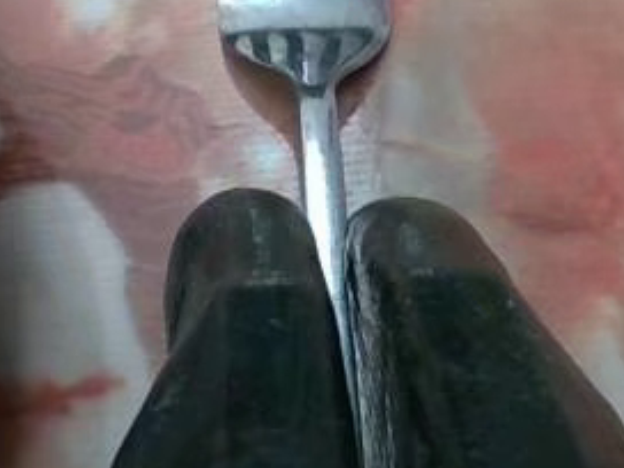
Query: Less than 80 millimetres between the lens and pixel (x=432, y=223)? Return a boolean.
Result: False
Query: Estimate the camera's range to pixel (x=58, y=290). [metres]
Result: 0.104 metres
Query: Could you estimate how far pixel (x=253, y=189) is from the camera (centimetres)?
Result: 10.8 centimetres
